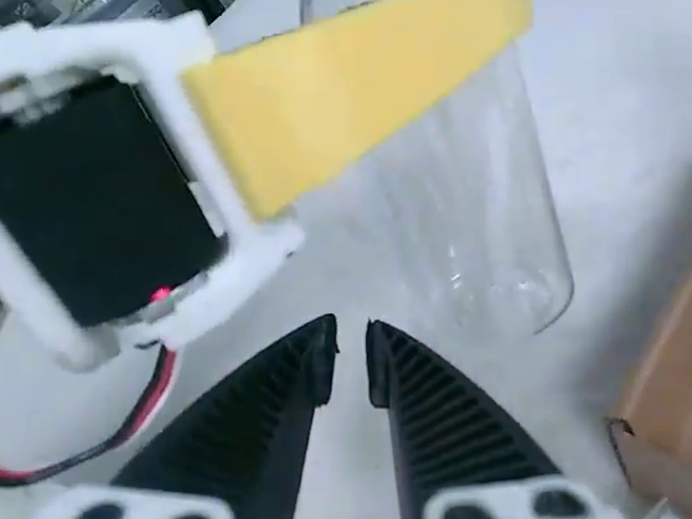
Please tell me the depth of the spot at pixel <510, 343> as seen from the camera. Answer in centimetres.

roughly 21.9 centimetres

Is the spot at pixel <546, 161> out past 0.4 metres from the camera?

no

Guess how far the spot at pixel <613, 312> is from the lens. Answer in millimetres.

roughly 209 millimetres

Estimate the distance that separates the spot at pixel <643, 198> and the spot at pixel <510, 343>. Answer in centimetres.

roughly 8.7 centimetres

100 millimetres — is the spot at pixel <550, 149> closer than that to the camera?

no

